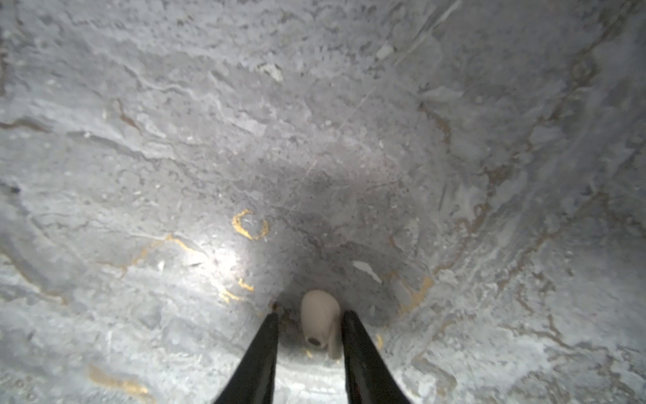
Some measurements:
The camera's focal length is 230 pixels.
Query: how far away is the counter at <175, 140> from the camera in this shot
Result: 8.4 cm
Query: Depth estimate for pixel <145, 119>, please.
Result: 8.2 cm
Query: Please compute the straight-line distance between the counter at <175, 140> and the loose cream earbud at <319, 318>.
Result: 8.5 cm
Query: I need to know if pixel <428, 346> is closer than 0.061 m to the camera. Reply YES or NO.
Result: NO
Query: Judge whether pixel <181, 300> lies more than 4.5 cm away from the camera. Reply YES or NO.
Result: YES
